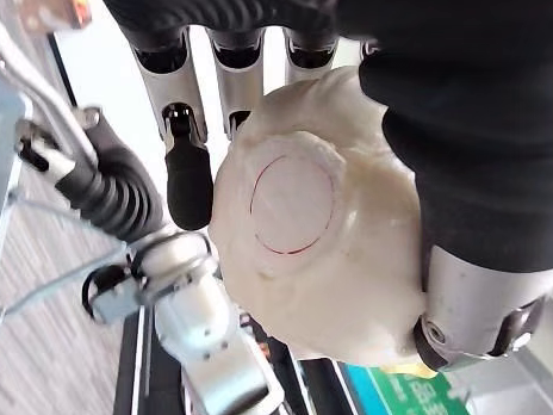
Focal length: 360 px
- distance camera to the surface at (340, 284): 88 millimeters
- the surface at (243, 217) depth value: 104 millimeters
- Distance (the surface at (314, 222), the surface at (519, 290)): 44 millimeters
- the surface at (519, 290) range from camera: 67 millimeters
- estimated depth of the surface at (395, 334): 89 millimeters
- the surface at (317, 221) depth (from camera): 87 millimeters
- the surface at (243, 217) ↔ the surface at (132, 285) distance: 214 millimeters
